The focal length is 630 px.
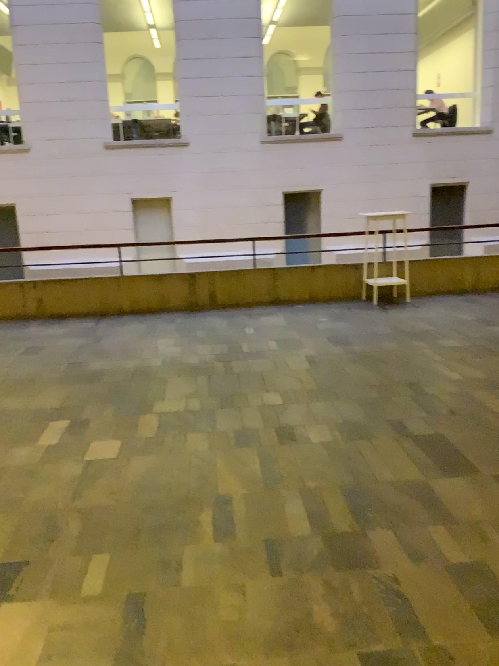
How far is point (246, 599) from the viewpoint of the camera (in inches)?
94.0

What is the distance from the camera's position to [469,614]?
2234 millimetres

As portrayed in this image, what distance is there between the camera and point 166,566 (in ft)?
8.62

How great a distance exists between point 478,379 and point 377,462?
6.08 feet

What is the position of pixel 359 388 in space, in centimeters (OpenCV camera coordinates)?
(84, 43, 485)

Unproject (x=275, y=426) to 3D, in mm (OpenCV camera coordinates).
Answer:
(175, 618, 4154)

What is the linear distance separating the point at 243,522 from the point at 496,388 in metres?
2.65

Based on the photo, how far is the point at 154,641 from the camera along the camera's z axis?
218cm

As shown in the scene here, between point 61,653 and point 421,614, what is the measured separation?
1.26 m

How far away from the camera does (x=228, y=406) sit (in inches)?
181

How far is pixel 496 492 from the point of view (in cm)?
313

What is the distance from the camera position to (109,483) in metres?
3.43

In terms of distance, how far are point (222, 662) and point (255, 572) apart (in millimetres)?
513

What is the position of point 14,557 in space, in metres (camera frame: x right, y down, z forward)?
(-1.02, 0.97, 2.74)

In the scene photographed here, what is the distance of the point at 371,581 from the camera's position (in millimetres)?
2448

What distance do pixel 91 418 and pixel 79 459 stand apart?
72 cm

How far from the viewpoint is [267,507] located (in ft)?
10.1
